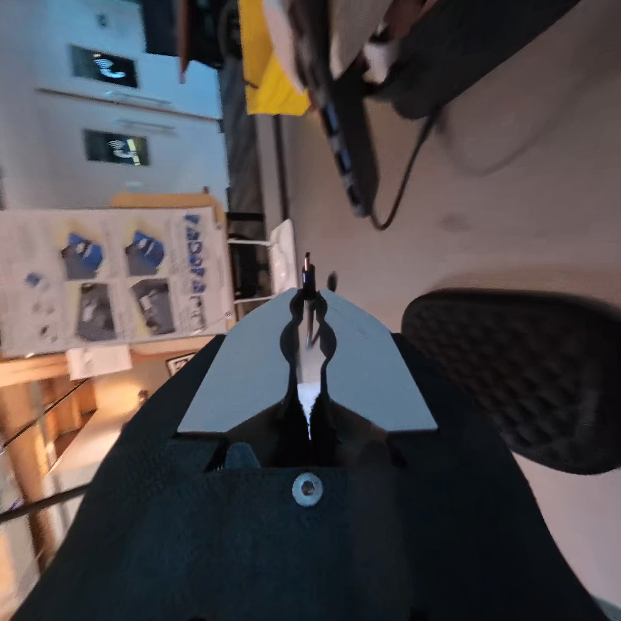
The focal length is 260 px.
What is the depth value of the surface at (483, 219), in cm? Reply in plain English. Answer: The surface at (483, 219) is at a depth of 22.8 cm.
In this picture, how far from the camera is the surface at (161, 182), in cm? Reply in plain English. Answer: Measured from the camera, the surface at (161, 182) is 420.5 cm away.
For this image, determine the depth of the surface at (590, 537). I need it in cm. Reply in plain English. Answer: Seen from the camera, the surface at (590, 537) lies at a depth of 18.8 cm.
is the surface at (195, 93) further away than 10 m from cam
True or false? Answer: False.
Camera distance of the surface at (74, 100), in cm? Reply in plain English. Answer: The surface at (74, 100) lies at roughly 368.1 cm from the camera.
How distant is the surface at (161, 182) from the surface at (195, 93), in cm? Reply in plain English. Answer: The actual distance between the surface at (195, 93) and the surface at (161, 182) is close to 159.7 cm.
